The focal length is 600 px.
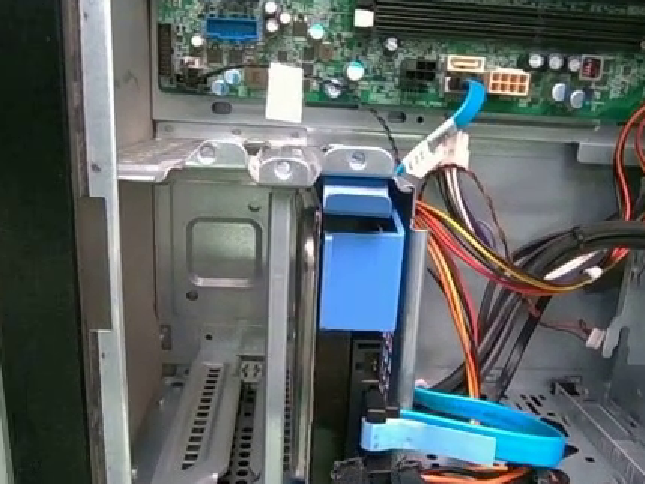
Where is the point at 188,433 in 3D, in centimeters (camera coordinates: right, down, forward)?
(-5.5, 7.9, 24.2)

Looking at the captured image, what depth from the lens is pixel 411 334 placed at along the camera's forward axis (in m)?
0.166

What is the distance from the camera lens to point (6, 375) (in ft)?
0.453

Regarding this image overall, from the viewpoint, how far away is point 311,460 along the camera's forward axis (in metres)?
0.172

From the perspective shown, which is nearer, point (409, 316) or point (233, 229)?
point (409, 316)

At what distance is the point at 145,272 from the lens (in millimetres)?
284

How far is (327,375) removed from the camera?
0.166 meters

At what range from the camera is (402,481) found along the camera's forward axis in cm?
13.7

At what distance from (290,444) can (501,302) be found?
0.134 meters

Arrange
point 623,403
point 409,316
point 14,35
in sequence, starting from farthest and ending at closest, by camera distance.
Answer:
point 623,403 > point 409,316 > point 14,35

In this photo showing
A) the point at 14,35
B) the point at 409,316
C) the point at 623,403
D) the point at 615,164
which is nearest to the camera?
the point at 14,35

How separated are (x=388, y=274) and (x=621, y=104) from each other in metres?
0.203

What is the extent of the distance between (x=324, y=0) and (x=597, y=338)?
0.229 metres

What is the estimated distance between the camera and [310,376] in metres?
0.166

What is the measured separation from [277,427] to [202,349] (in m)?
0.162

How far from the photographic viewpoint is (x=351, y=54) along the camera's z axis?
0.278 meters

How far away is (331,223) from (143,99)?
15.1 cm

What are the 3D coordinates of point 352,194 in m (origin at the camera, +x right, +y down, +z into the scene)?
(0.007, -0.011, 0.146)

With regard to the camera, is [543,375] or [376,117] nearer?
[376,117]

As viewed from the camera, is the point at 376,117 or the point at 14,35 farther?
the point at 376,117

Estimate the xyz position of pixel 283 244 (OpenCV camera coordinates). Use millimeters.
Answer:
(-10, 1, 157)

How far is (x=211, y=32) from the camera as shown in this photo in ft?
0.893

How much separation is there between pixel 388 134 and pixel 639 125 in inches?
4.67
